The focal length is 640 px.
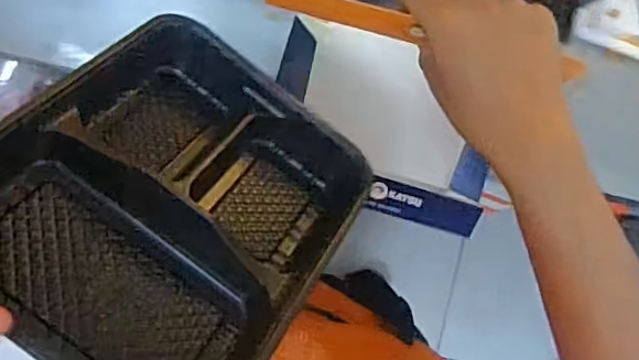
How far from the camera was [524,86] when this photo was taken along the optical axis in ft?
1.273

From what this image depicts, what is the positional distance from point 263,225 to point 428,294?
1.189m

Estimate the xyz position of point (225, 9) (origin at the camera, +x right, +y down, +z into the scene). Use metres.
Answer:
(-0.105, -0.189, 0.720)

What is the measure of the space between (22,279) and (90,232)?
0.042 meters

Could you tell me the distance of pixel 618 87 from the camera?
2.369 ft

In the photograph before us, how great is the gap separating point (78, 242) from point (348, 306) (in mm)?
321

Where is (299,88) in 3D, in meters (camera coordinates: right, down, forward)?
(-0.019, -0.085, 0.606)

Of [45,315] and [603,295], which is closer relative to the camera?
[45,315]

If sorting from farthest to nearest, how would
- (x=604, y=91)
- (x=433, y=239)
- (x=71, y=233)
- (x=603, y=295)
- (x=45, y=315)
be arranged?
(x=433, y=239)
(x=604, y=91)
(x=603, y=295)
(x=71, y=233)
(x=45, y=315)

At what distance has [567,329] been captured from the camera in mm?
413

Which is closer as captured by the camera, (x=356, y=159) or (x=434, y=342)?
(x=356, y=159)

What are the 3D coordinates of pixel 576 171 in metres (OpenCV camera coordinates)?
(0.153, -0.005, 0.385)

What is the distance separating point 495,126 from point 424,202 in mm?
201

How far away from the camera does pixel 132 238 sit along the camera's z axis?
33.1cm

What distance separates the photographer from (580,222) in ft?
1.257

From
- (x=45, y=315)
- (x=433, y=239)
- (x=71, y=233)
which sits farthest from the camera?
(x=433, y=239)

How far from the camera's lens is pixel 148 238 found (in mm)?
335

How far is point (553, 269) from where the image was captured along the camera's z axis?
0.401 meters

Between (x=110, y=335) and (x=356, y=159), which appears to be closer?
(x=110, y=335)

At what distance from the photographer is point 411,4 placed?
1.373ft

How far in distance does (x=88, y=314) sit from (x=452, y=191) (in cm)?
38.0

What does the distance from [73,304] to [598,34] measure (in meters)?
0.612

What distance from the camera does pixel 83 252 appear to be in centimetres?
31.2
